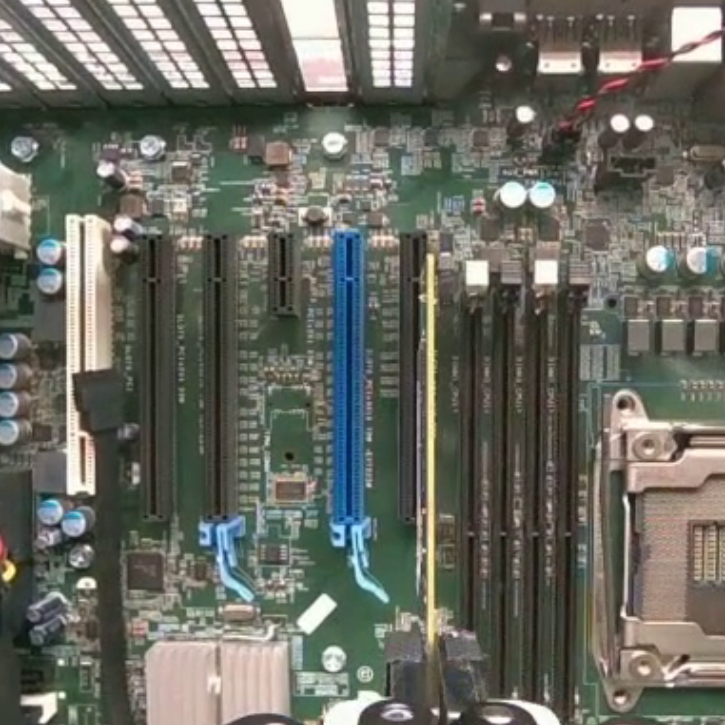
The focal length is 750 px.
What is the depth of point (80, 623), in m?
0.24
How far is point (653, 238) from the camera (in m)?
0.24
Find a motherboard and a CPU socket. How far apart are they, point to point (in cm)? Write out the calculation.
Motherboard: at (467, 368), depth ≈ 23.8 cm
CPU socket: at (712, 552), depth ≈ 23.7 cm
Offset in the image plane ≈ 9.8 cm
Depth offset = 23.8 − 23.7 = 0.1 cm
Straight-line distance = √(offset in the image plane² + depth offset²) = √(9.8² + 0.1²) = 9.8 cm
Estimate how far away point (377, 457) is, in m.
0.24
